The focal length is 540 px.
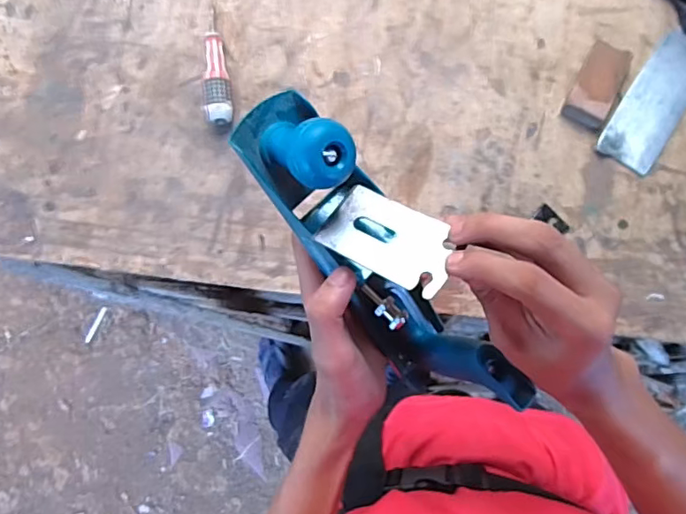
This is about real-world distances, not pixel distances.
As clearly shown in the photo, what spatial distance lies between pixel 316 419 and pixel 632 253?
45.8cm

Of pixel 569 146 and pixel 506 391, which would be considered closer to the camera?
pixel 506 391

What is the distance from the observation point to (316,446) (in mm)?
349

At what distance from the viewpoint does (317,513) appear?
1.167 ft

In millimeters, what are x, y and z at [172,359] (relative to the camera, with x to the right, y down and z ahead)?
(-489, 295, 1597)

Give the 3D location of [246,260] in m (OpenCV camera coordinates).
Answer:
(-0.113, 0.004, 0.648)

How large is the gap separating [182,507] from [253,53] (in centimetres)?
131.6

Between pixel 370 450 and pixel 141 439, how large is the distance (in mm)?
1270

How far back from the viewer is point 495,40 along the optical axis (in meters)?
0.661

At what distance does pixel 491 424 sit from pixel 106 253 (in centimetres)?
47.2

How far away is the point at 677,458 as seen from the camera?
12.69 inches

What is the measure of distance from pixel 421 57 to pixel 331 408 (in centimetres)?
48.2

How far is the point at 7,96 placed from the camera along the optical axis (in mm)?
696

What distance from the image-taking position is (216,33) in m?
0.674

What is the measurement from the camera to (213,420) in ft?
5.086

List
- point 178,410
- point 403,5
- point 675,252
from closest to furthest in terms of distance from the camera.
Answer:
point 675,252 < point 403,5 < point 178,410

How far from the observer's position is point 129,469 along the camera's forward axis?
1577mm

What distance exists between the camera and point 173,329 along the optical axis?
1.605m

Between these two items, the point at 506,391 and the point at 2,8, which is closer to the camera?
the point at 506,391

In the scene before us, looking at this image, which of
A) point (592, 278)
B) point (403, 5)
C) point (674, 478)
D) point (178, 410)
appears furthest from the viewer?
point (178, 410)

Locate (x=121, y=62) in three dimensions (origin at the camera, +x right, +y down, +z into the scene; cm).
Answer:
(-27.2, -24.1, 68.8)

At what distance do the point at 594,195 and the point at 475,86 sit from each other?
19.7 centimetres

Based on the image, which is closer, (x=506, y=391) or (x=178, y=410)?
(x=506, y=391)
